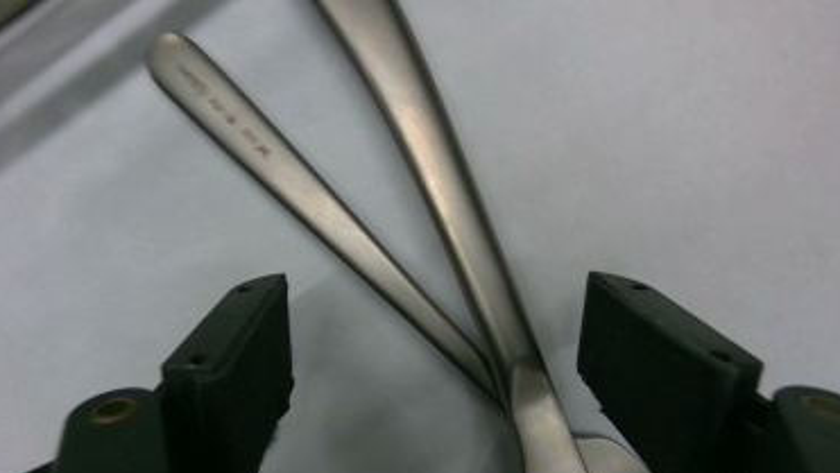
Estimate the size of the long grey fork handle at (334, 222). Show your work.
Physical size ≈ 10.9 cm
Endpoints: (156, 44), (490, 378)
Size in pixels = √((490 - 156)² + (378 - 44)²) = 472 px
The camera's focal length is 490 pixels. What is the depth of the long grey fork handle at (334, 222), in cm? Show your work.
Distance = focal length · physical size / size in pixels = 490 · 10.9 / 472 = 11.3 cm
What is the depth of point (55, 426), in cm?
11.5
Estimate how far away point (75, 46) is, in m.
0.114
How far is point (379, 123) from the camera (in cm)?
11.4
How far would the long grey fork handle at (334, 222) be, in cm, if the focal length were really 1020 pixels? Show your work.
Distance = focal length · physical size / size in pixels = 1020 · 10.9 / 472 = 23.6 cm
